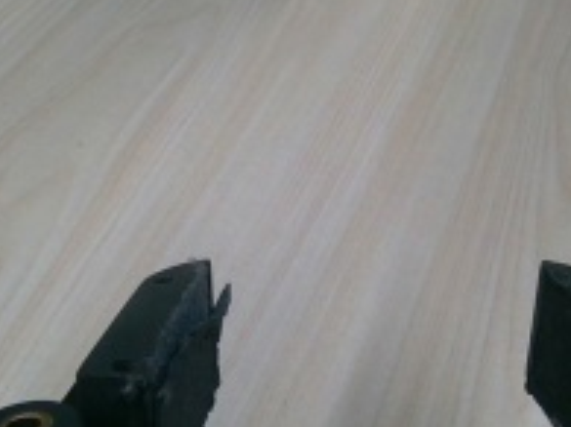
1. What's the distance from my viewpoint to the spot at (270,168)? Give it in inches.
Estimated at 9.0 inches.
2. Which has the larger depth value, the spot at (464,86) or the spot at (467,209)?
The spot at (464,86) is deeper.
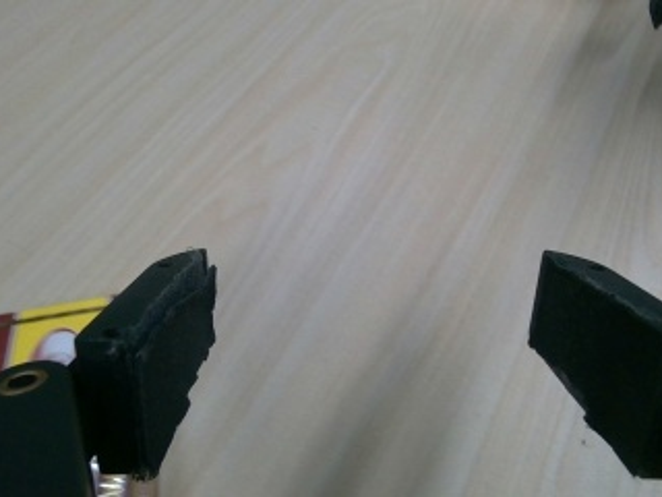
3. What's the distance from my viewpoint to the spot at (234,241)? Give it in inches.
Estimated at 8.3 inches.
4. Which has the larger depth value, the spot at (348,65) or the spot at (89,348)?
The spot at (348,65) is deeper.
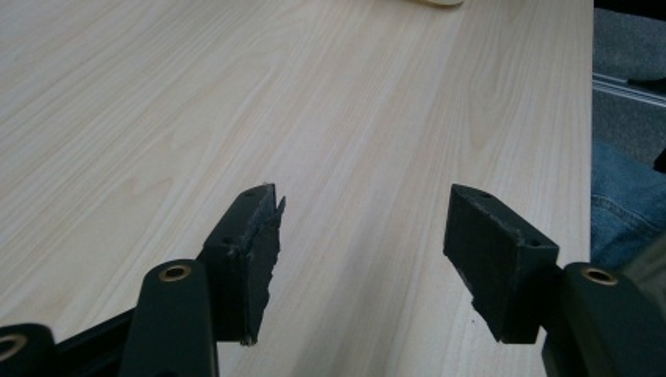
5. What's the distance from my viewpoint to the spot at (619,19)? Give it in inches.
Estimated at 55.6 inches.
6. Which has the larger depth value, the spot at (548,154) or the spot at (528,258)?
The spot at (548,154) is deeper.
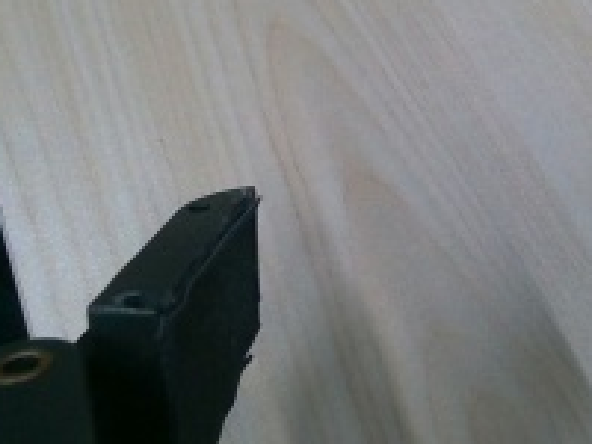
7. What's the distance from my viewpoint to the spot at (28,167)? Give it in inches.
Estimated at 5.7 inches.
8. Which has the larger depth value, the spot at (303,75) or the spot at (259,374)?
The spot at (303,75) is deeper.
